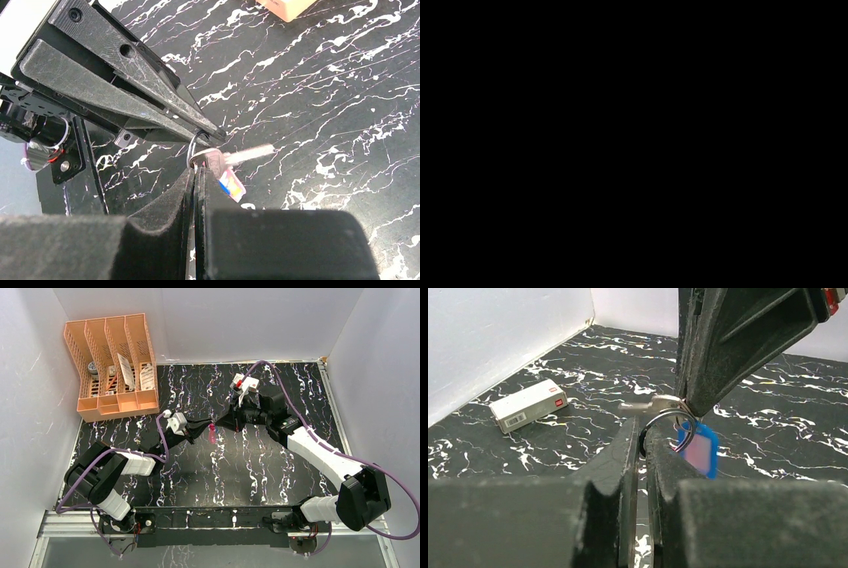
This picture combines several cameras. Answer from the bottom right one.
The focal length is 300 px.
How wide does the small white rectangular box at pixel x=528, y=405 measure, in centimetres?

6.0 centimetres

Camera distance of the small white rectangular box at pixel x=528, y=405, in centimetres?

47.8 centimetres

